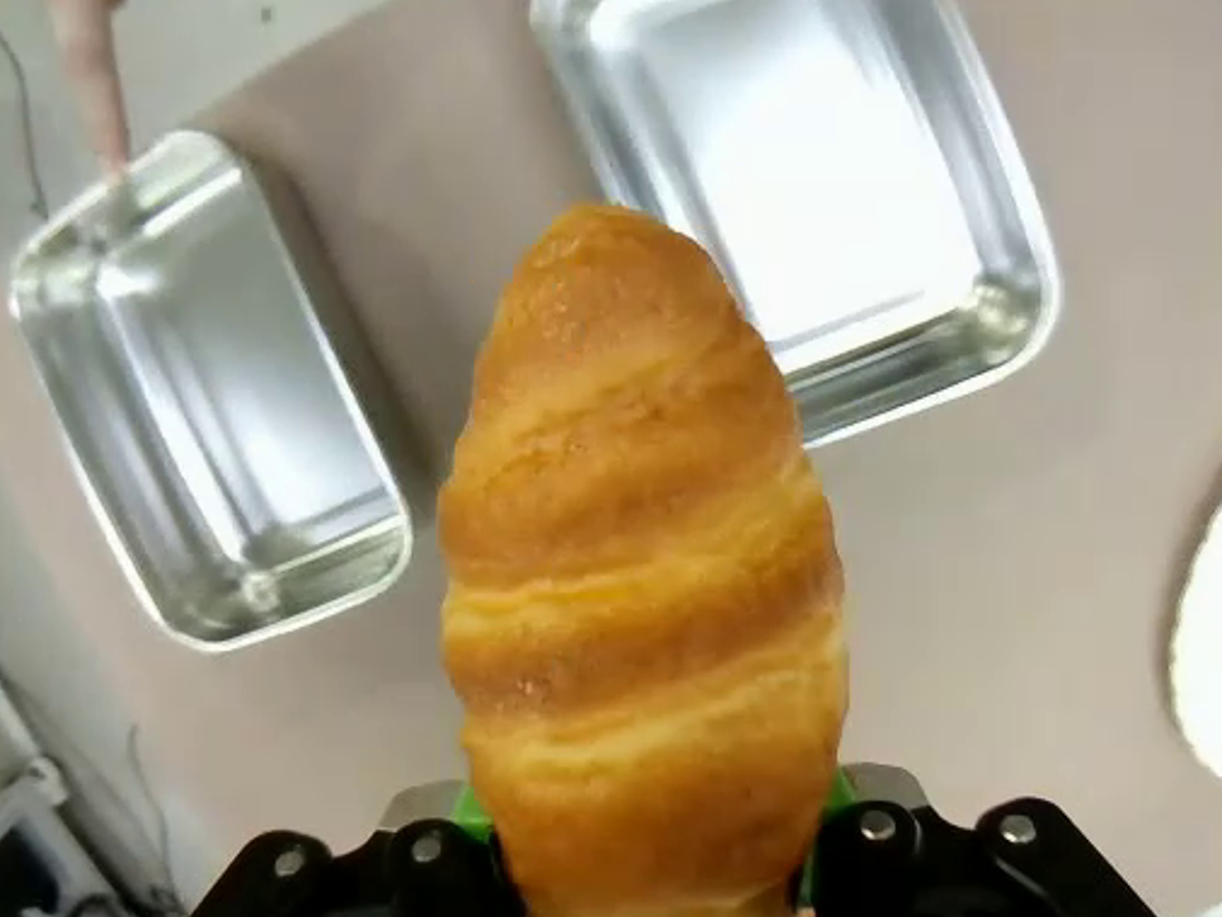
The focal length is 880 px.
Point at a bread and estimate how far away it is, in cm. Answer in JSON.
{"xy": [642, 627], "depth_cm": 9.9}
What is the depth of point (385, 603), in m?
0.378
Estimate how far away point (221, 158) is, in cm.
29.0
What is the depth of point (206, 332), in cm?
34.7
